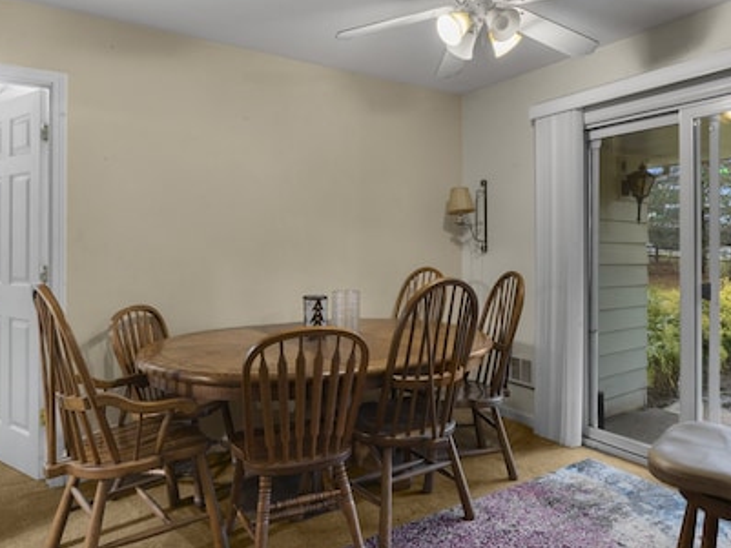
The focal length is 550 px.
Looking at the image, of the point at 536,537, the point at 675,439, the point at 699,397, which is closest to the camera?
the point at 675,439

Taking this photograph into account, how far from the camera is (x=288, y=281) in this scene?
11.6ft

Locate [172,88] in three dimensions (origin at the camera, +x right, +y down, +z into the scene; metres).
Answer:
(-1.08, -1.06, 3.12)

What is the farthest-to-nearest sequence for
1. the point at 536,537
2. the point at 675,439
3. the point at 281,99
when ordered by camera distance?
the point at 281,99, the point at 536,537, the point at 675,439

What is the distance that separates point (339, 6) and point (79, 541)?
8.69 feet

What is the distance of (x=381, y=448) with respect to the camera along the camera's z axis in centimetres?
231

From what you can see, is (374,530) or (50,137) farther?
(50,137)

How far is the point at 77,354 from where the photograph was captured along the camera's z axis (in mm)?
1983

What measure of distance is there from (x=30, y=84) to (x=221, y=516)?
2267mm

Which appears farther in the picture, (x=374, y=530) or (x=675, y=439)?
(x=374, y=530)

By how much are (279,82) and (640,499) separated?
10.0ft

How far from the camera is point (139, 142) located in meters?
3.05

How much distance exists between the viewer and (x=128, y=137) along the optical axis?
9.91 ft

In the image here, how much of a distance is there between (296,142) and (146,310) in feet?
4.44

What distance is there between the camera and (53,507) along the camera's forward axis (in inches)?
108

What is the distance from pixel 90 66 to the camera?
9.55 feet

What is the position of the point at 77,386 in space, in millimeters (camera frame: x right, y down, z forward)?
(-1016, 394, 2071)

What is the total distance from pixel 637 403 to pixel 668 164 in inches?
57.0

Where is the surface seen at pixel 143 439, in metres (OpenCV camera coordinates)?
(-0.85, 0.63, 2.24)

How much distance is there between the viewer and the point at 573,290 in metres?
3.25

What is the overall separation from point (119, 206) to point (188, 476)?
1473mm

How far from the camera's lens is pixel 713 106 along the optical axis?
8.44ft

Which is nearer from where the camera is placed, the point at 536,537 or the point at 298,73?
the point at 536,537
